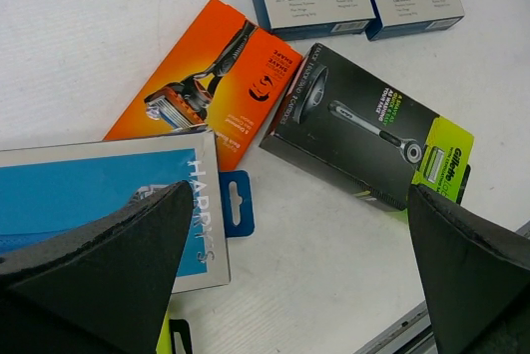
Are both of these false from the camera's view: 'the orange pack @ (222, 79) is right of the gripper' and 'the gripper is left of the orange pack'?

Yes

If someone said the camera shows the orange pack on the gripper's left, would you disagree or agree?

Agree

